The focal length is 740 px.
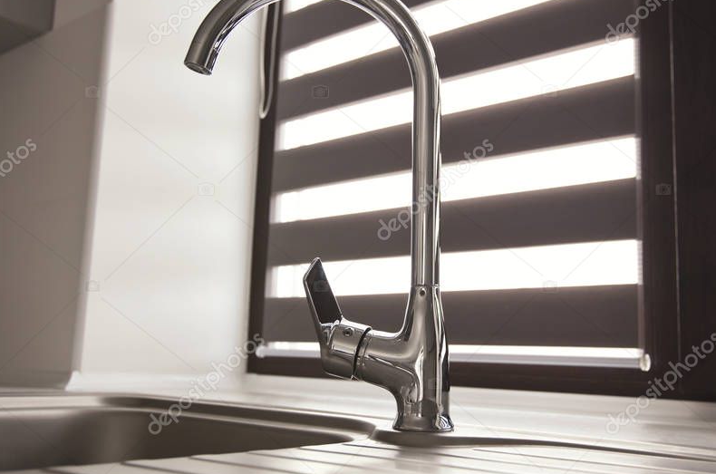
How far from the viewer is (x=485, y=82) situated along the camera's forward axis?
4.01 feet

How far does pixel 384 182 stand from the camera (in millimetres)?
1362

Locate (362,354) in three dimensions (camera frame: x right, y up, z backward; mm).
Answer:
(5, -119, -755)

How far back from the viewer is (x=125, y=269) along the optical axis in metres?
1.38

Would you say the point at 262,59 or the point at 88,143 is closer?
the point at 88,143

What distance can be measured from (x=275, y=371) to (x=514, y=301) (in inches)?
22.1

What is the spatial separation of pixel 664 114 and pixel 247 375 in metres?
0.95

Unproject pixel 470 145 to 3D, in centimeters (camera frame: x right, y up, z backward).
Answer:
(18, 15, -121)

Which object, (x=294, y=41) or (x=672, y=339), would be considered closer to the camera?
(x=672, y=339)

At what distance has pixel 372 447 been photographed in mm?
716

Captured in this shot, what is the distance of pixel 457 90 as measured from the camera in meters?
1.26

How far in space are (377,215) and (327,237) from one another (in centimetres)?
13

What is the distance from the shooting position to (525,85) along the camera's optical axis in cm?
117

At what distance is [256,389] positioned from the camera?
1.44 m

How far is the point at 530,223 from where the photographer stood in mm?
1120

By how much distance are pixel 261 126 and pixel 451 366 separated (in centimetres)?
73

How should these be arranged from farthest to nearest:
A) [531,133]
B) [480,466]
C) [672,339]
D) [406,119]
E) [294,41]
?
[294,41]
[406,119]
[531,133]
[672,339]
[480,466]

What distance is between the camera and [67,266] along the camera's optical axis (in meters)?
1.36

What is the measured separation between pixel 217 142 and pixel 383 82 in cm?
39

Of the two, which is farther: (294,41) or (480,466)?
(294,41)

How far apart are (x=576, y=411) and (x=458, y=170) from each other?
1.41ft

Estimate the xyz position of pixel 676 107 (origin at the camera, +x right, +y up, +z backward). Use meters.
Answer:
(0.43, 0.18, -0.99)

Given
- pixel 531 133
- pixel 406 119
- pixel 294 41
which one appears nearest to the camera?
pixel 531 133
